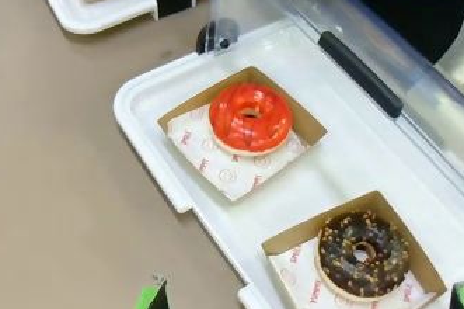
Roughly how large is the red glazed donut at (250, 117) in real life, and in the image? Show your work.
Physical span ≈ 8.7 cm
Opposite edges: (213, 131), (287, 107)
Span in the image = √((287 − 213)² + (131 − 107)²) = 78 px
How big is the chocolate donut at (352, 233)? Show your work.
Physical span ≈ 9.1 cm
Opposite edges: (318, 254), (408, 254)
Span in the image = 408 − 318 = 90 px
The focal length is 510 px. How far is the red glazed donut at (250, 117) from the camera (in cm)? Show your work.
Depth = focal length × physical span ÷ span in the image = 510 × 8.7 ÷ 78 = 56.9 cm
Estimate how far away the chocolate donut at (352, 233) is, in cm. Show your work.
Depth = focal length × physical span ÷ span in the image = 510 × 9.1 ÷ 90 = 51.6 cm
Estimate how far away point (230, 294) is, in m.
0.474
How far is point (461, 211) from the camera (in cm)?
56.6
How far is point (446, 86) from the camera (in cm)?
42.5
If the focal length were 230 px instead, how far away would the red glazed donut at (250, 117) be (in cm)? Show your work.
Depth = focal length × physical span ÷ span in the image = 230 × 8.7 ÷ 78 = 25.7 cm
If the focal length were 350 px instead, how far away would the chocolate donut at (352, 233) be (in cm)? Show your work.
Depth = focal length × physical span ÷ span in the image = 350 × 9.1 ÷ 90 = 35.4 cm
